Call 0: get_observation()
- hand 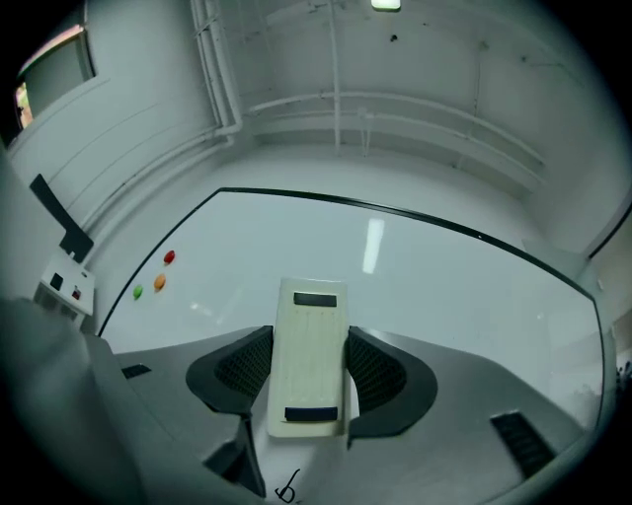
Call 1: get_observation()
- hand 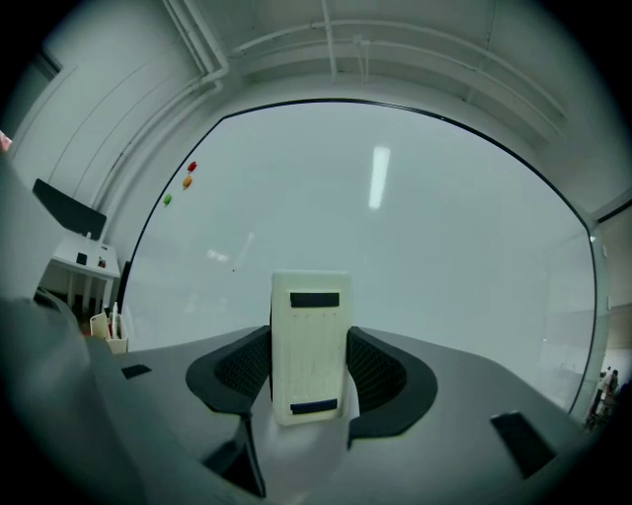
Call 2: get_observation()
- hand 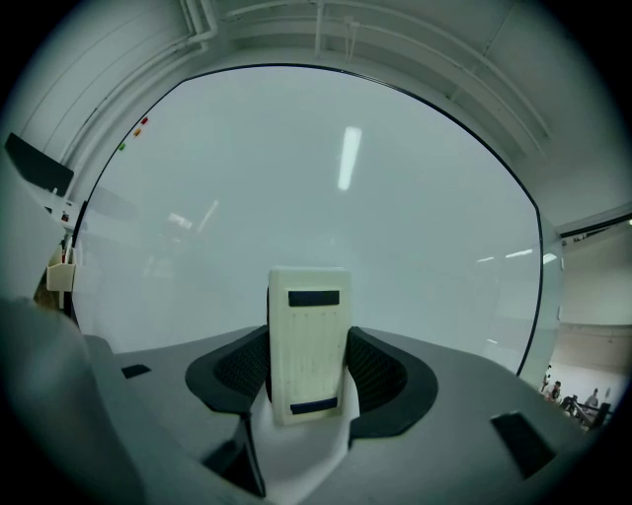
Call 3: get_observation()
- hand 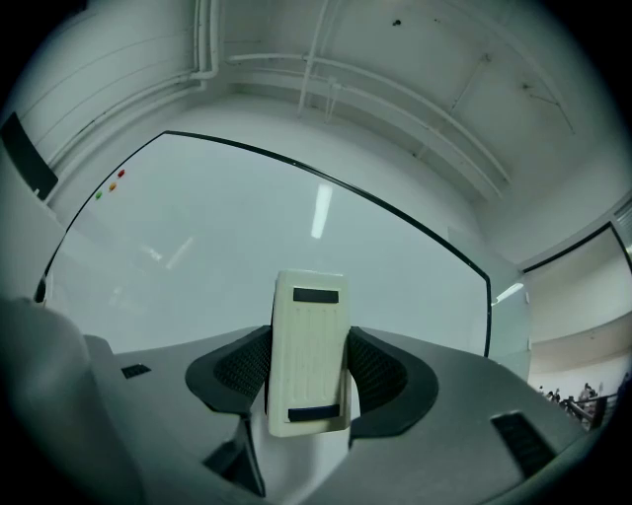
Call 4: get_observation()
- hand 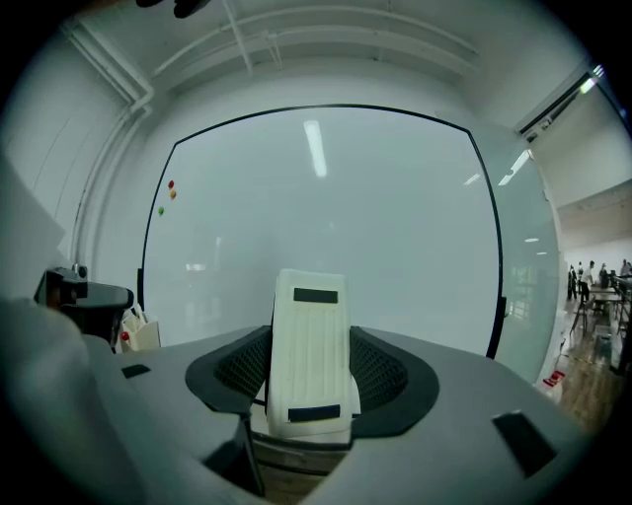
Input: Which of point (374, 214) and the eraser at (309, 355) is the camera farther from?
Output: Point (374, 214).
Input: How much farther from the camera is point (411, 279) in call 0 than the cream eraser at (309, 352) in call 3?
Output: 71 mm.
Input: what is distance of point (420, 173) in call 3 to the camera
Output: 1196 mm.
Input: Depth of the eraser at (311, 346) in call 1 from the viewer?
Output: 85 mm.
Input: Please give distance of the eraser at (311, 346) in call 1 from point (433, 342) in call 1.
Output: 110 mm.
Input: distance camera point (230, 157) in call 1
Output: 251 mm.
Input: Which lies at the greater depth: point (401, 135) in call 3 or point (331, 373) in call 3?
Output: Point (401, 135) in call 3.
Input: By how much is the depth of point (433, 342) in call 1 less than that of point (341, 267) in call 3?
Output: 103 mm.
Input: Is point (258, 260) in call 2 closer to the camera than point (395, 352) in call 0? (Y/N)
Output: N.
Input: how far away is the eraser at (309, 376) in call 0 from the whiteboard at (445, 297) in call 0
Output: 159 mm.
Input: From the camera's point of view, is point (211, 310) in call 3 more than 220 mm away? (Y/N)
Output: N.
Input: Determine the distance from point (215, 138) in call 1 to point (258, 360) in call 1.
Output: 522 mm.
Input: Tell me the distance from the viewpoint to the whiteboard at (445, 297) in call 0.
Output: 131 mm.
